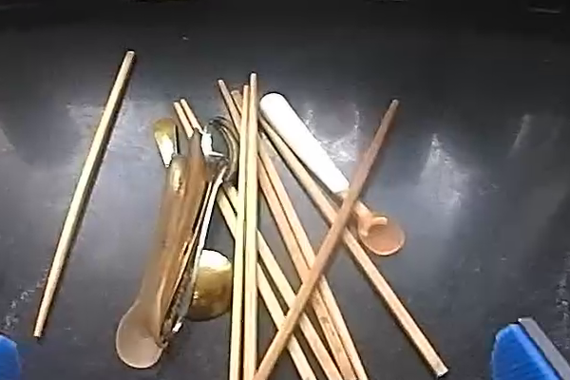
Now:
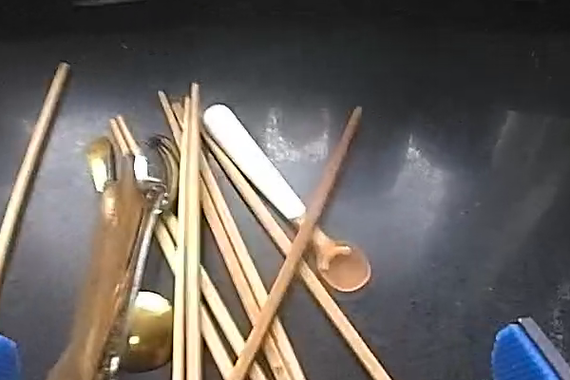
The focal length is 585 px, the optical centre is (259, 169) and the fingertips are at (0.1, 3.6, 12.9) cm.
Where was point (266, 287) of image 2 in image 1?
[314, 250]
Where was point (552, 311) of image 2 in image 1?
[558, 280]
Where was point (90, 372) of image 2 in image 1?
[159, 320]
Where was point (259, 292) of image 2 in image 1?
[308, 253]
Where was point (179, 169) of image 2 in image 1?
[239, 147]
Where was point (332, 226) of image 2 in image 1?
[371, 200]
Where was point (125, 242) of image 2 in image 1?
[191, 209]
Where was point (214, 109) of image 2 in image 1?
[269, 97]
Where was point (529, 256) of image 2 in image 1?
[540, 234]
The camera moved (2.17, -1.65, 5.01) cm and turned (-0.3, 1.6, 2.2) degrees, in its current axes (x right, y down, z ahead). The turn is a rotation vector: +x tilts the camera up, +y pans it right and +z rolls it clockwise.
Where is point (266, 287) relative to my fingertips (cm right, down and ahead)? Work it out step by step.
Match in image 1: (314, 250)
Lens distortion: small
Without the rotation = (314, 250) rotated by (0.3, -1.6, -2.2) degrees = (301, 245)
Shift in y = 245 − 287 = -42 px
Pixels from centre = 245 − 169 = 76 px
Depth = (focal length × move down − pixels from centre × move ahead) / shift = (585 × (-1.65) − 76 × 5.01) / (-42) = (-965.25 − 380.76) / (-42) = -1346.01 / (-42) = 32.0 cm
Right of the camera = (x − centre x) × depth / focal length = (266 − 259) × 32.0 / 585 = 0.4 cm
Down from the camera = (y − centre y) × depth / focal length = (287 − 169) × 32.0 / 585 = 6.5 cm
Offset = (right, down, depth) − fingertips = (0.4, 6.5, 32.0) − (0.1, 3.6, 12.9) = (0.3, 2.9, 19.1) cm
Between the fingers? no
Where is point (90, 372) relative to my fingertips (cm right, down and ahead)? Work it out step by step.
Match in image 1: (159, 320)
Lens distortion: too large to triangulate
Estimated depth ≈ 27.7 cm
Right of the camera ≈ -8.6 cm
Down from the camera ≈ 10.4 cm
Offset = (right, down, depth) − fingertips = (-8.6, 10.4, 27.7) − (0.1, 3.6, 12.9) = (-8.7, 6.8, 14.8) cm
Between the fingers? no
